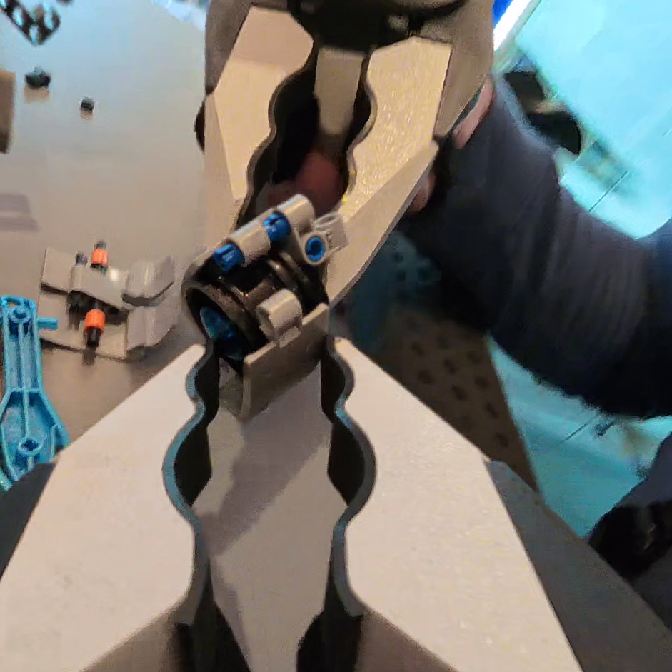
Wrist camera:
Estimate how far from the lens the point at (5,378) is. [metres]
Depth: 0.184 metres.

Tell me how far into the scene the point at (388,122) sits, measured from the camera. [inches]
That's 7.3 inches.

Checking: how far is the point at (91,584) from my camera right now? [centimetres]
That's 6.6 centimetres.

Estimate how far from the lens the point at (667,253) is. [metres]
The point at (667,253) sits about 0.369 metres away.

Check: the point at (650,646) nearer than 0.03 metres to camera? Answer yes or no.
no

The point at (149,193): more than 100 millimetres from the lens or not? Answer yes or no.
yes

